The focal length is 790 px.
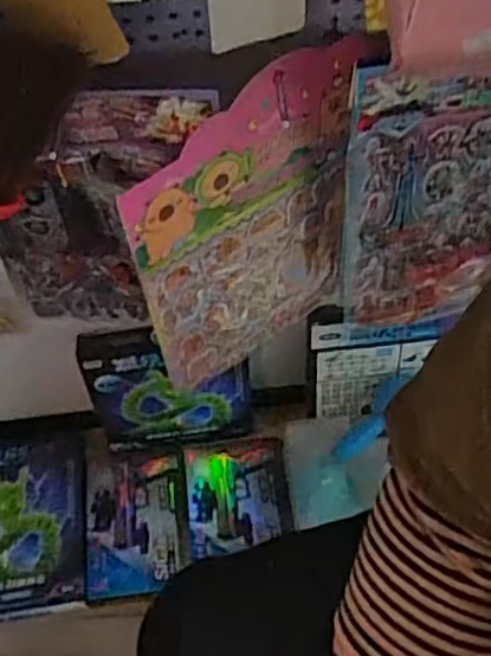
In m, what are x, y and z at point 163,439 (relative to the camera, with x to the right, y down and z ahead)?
(-0.103, 0.141, 1.001)

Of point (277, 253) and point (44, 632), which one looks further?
point (44, 632)

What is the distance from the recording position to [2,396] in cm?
97.8

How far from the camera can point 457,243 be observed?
634mm

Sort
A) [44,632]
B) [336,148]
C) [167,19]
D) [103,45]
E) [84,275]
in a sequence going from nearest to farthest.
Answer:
[103,45]
[167,19]
[336,148]
[84,275]
[44,632]

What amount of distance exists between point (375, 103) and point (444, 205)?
0.404ft

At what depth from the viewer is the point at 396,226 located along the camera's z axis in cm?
60.9

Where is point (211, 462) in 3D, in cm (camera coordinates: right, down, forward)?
(-4.2, 16.5, 97.7)

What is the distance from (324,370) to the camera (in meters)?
0.92

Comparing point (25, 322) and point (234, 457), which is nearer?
point (25, 322)

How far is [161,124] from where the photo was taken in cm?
50.5

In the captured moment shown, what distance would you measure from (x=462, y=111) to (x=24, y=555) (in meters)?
0.69

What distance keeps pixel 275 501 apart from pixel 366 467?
4.81 inches

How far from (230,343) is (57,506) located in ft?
1.31

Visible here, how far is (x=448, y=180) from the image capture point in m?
0.58

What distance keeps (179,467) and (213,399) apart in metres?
0.10

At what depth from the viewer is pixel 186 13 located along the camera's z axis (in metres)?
0.50

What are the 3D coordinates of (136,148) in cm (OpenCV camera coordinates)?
(-7.3, -12.1, 52.5)

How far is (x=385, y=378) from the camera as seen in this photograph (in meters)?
0.94

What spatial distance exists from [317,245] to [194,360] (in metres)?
0.14

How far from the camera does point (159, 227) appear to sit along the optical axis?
0.52m

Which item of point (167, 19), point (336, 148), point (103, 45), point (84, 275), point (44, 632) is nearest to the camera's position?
point (103, 45)
